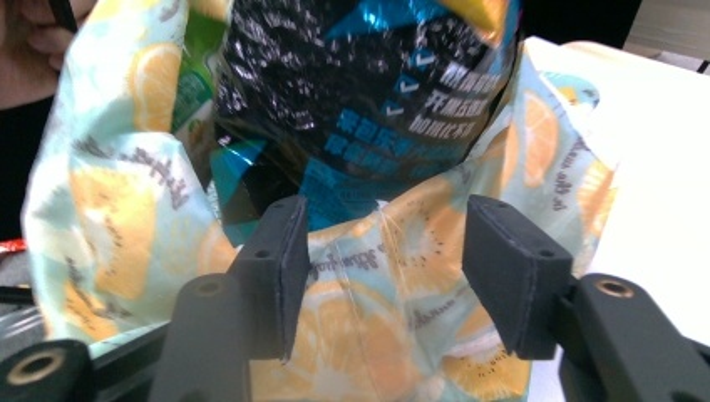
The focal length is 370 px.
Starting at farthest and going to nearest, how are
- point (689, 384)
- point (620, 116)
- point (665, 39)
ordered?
1. point (665, 39)
2. point (620, 116)
3. point (689, 384)

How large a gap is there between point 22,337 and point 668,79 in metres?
1.592

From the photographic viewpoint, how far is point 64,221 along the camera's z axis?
0.319ft

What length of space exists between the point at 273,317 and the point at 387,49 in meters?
0.094

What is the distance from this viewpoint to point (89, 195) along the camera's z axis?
0.311ft

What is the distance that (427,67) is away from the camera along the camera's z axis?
0.401 feet

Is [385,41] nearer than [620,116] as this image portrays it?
Yes

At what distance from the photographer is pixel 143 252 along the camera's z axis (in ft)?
0.305

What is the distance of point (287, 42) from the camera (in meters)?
0.113

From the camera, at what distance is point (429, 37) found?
120mm

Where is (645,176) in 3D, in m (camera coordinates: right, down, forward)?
(0.203, -0.016, 0.251)

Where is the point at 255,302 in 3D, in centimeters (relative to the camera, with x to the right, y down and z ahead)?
(-1.9, 1.9, 6.8)

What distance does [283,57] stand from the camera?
0.115m

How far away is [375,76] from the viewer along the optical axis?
0.123 m

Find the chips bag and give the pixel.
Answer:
(360,82)

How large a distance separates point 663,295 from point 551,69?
0.276 m

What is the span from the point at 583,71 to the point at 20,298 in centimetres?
152.3

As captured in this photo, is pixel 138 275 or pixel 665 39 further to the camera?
pixel 665 39
